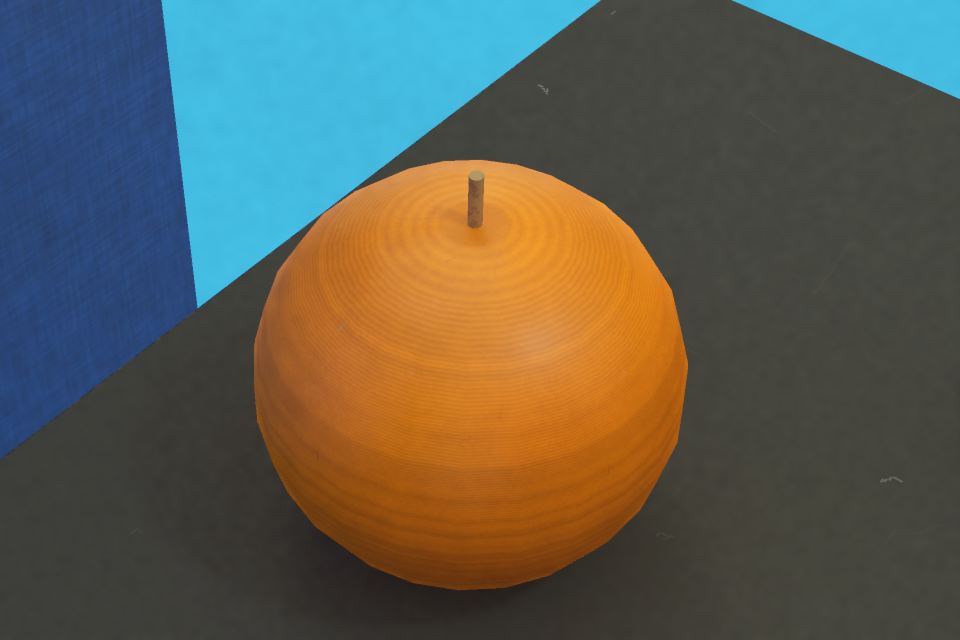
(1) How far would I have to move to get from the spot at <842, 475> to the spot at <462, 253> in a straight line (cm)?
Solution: 10.4
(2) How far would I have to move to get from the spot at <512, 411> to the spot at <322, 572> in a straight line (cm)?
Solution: 6.7
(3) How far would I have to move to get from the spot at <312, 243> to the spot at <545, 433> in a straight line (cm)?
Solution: 5.4
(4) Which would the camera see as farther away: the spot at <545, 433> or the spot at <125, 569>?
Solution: spot at <125, 569>
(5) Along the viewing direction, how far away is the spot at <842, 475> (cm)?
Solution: 34.9
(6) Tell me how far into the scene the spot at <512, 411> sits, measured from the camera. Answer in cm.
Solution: 28.1
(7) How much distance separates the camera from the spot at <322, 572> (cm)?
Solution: 32.9
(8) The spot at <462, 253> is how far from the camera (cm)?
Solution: 28.8
